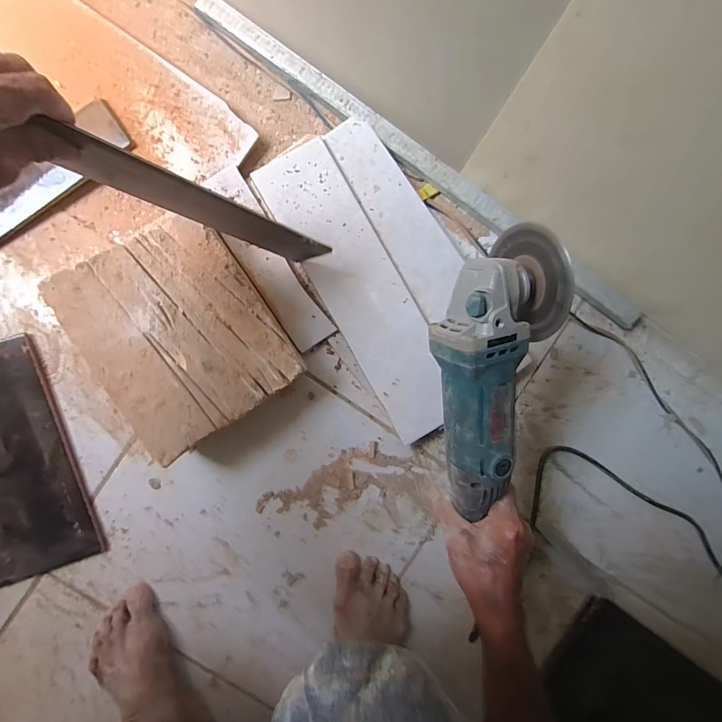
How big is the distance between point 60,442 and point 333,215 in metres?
0.461

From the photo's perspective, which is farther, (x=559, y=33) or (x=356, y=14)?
(x=356, y=14)

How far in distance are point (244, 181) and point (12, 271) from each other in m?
0.328

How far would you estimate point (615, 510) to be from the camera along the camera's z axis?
0.550 meters

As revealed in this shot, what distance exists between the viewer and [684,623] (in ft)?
1.863

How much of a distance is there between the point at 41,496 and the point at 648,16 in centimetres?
79.3

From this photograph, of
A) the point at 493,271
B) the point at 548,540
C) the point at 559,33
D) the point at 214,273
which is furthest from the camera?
the point at 548,540

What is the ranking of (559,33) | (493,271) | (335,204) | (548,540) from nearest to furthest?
(493,271) → (559,33) → (335,204) → (548,540)

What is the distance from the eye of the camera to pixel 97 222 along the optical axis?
50.4cm

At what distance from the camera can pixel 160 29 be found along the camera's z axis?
1.661 ft

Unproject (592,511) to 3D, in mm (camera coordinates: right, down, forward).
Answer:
(339, 220, 553)

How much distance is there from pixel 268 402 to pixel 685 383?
60.8 centimetres

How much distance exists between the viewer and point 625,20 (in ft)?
0.953

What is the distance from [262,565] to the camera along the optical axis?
0.517m

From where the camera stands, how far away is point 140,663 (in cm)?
46.7

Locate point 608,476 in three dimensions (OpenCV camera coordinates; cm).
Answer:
(35.6, 16.7, 54.6)

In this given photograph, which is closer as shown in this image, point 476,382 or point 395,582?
point 476,382

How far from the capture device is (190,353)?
1.424 feet

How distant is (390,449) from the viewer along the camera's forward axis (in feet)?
1.724

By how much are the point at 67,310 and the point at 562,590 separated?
73.8 cm

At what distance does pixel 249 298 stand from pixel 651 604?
0.722 m

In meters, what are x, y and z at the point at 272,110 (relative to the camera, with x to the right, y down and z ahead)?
(-0.120, -0.340, 0.513)

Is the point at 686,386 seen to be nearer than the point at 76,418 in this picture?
No
